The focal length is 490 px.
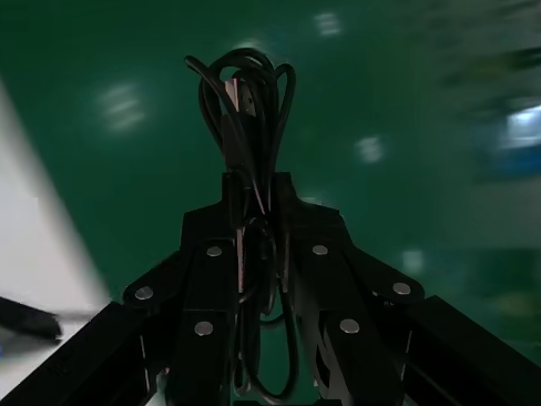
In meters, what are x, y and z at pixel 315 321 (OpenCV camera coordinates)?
(0.009, 0.023, 0.098)

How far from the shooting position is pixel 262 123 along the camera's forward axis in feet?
0.51

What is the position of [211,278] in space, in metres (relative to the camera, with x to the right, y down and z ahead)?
(-0.013, 0.016, 0.102)

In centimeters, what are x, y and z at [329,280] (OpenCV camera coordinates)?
(1.2, 1.6, 10.4)

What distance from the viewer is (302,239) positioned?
0.396 ft

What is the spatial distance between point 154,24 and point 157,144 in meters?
0.14

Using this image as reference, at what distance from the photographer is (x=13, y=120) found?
390mm

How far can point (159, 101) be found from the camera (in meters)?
0.53

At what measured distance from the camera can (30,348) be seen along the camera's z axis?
37.3cm

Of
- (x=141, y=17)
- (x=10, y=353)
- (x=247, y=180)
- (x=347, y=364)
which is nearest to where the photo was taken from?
(x=347, y=364)

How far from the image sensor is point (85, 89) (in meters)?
0.45

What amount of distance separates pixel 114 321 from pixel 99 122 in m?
0.41

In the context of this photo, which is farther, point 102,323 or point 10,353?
point 10,353

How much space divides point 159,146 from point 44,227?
168mm

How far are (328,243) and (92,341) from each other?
0.06 metres

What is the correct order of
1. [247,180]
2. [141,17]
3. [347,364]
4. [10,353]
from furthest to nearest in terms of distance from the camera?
[141,17], [10,353], [247,180], [347,364]

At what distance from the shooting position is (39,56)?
0.42 meters

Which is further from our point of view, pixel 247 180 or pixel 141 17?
pixel 141 17

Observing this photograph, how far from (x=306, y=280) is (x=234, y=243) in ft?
0.07

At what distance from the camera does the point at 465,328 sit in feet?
0.31

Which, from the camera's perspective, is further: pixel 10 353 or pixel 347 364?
pixel 10 353

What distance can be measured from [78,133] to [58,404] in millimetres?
409

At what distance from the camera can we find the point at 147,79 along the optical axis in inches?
20.43
